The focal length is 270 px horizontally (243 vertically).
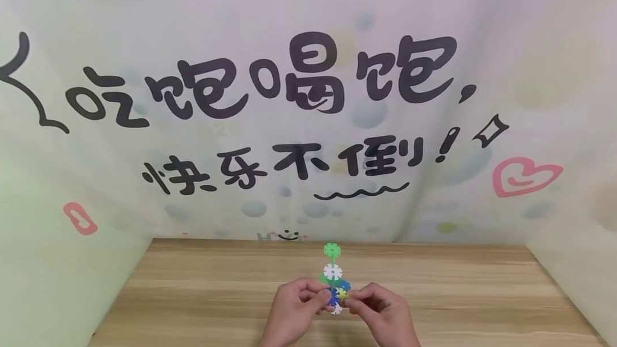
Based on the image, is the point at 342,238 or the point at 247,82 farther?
the point at 342,238

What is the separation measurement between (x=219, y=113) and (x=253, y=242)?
1.383ft

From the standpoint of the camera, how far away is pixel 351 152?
520 millimetres

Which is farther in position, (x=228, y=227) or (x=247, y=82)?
(x=228, y=227)

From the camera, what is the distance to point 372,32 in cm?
38.1

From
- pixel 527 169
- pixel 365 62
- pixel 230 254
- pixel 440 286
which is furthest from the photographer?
pixel 230 254

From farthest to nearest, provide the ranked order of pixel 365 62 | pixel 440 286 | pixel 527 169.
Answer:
1. pixel 440 286
2. pixel 527 169
3. pixel 365 62

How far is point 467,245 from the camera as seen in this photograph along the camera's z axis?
736 mm

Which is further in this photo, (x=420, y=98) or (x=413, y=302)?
(x=413, y=302)

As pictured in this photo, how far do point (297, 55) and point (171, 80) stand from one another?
0.638 ft

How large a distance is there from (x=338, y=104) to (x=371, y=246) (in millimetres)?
458

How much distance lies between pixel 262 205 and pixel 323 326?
0.31 metres

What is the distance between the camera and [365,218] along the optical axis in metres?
0.66

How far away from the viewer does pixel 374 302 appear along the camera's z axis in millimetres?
454

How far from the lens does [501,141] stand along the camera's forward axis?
55.0 centimetres

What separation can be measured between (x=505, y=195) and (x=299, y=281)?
1.669ft

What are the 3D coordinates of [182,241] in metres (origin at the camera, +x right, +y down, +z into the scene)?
(-0.349, 0.206, 0.732)

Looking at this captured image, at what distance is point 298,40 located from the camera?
0.40 m

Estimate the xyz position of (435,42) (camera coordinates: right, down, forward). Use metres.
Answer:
(0.175, -0.199, 0.391)

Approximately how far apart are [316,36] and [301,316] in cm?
44.5

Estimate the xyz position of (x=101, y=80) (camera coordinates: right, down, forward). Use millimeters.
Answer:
(-317, -156, 406)

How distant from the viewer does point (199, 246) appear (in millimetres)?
715

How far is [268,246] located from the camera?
2.388 feet
